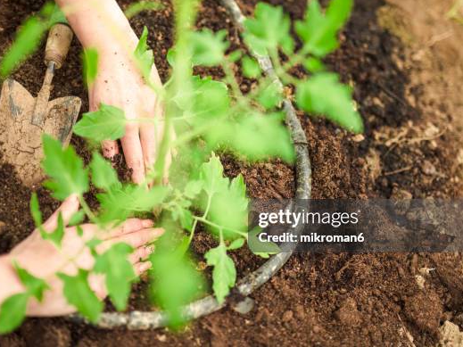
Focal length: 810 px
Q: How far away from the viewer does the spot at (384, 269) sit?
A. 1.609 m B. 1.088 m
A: B. 1.088 m
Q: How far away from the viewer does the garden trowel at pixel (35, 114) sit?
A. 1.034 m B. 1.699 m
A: A. 1.034 m
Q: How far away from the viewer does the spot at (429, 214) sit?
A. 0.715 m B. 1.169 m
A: B. 1.169 m
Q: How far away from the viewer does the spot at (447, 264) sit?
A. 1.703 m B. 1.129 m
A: B. 1.129 m
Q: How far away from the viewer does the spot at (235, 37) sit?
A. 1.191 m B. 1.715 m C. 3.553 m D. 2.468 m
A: A. 1.191 m
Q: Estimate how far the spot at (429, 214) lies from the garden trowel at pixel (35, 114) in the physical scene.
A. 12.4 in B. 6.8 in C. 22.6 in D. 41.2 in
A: C. 22.6 in
